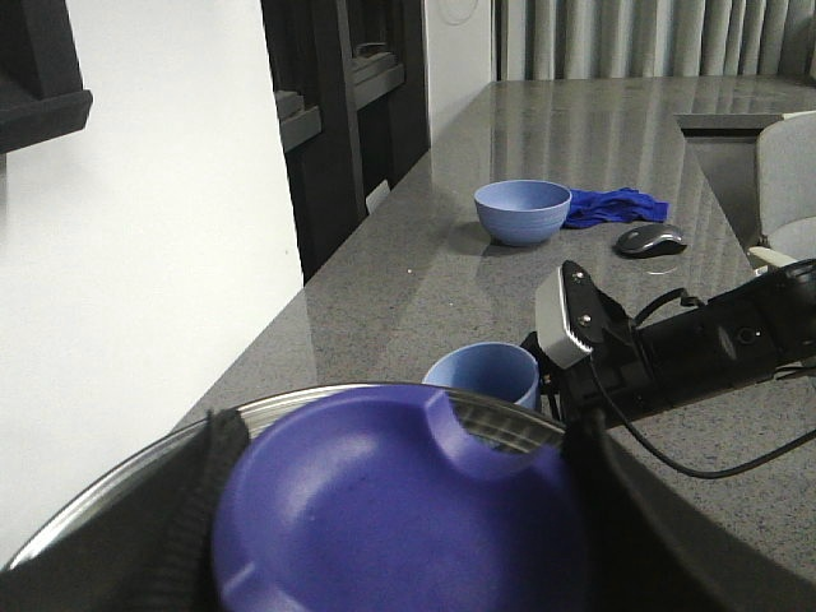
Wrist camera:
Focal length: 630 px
Edge to edge, how wide is the computer mouse at (649,237) (cm)?

4.8

From the camera, how far is the blue-purple lid knob at (384,499) (cm)?

9.2

Work out how far the computer mouse at (649,237) is from the camera's viewpoint. Give it in cm.

87.6

Which one is more in the foreground, the blue cloth at (619,205) or the light blue cup at (478,375)?

light blue cup

Quick check: how far is the light blue cup at (478,375) from the blue cloth at (619,205) (cm)?

62.7

